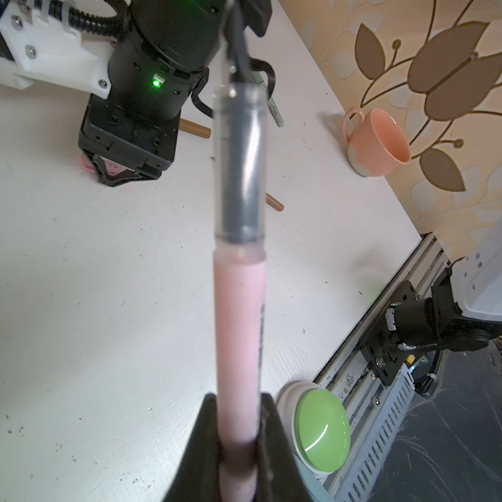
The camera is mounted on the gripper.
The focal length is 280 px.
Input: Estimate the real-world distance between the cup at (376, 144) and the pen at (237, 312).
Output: About 53.5 cm.
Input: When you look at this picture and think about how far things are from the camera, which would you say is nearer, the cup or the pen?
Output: The pen.
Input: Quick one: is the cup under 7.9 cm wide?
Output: No.
